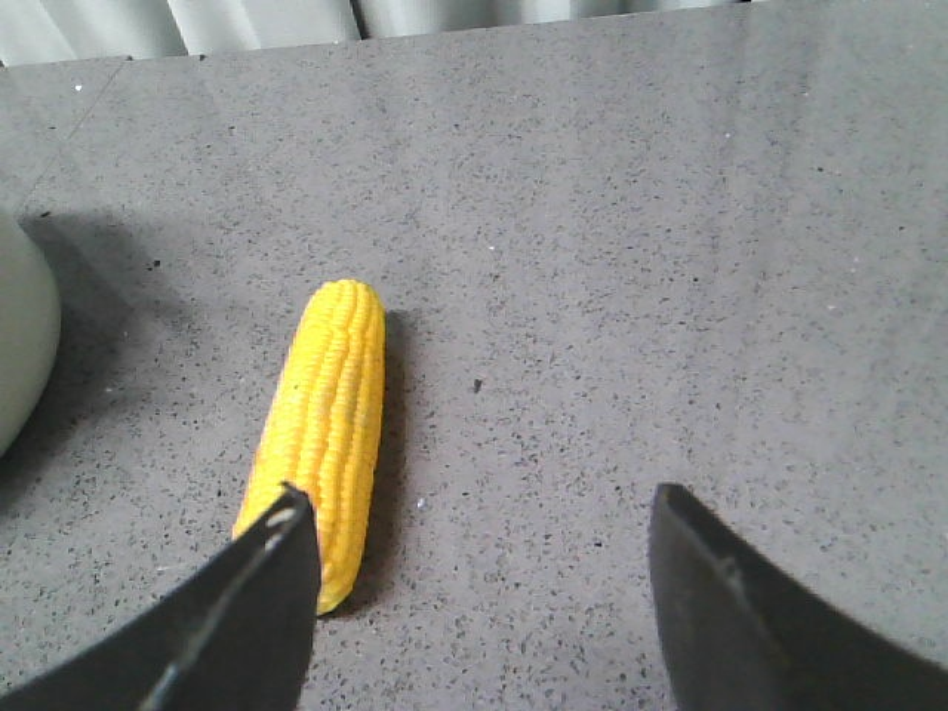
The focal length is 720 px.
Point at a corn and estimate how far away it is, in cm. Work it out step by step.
Location: (317, 448)
Edges: (265, 425), (375, 459)
Size in the image = √((375 - 265)² + (459 - 425)²) = 115 px
Actual size ≈ 4.7 cm
Distance = focal length · actual size / size in the image = 720 · 4.7 / 115 = 29.4 cm
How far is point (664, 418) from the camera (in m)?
0.328
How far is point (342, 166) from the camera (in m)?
0.487
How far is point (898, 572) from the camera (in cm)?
27.3
